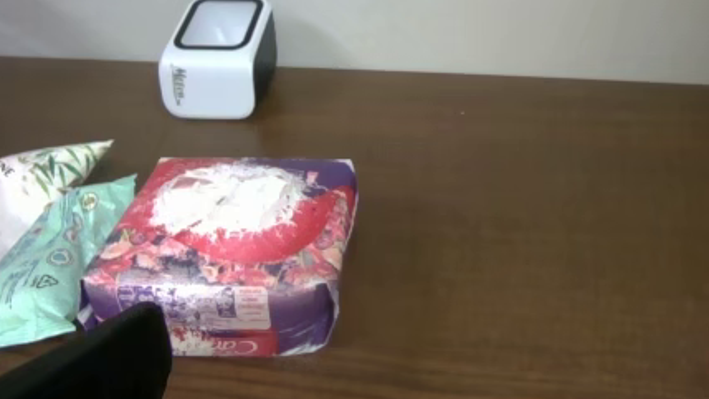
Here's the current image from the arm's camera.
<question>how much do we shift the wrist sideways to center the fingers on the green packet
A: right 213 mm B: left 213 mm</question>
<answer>B</answer>
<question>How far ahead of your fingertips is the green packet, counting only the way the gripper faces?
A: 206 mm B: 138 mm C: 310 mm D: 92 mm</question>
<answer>B</answer>
